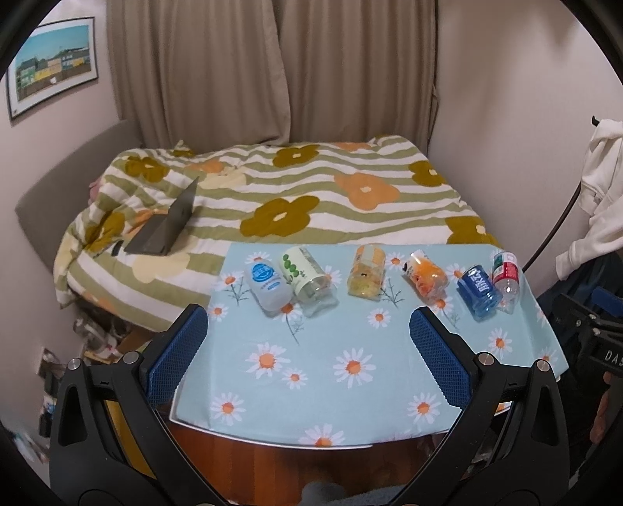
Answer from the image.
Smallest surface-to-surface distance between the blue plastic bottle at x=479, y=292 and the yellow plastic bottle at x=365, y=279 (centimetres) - 15.2 cm
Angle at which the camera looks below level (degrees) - 45°
